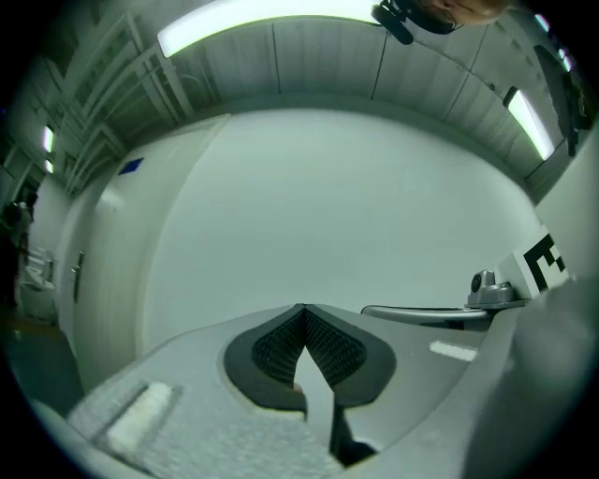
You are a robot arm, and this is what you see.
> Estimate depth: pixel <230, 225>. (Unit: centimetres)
36.6
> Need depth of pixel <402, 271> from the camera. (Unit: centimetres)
32.8
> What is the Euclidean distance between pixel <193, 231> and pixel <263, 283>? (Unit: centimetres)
26.9
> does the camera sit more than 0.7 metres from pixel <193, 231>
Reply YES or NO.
NO.
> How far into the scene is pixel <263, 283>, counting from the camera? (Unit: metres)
0.317
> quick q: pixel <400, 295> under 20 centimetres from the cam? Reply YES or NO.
NO.
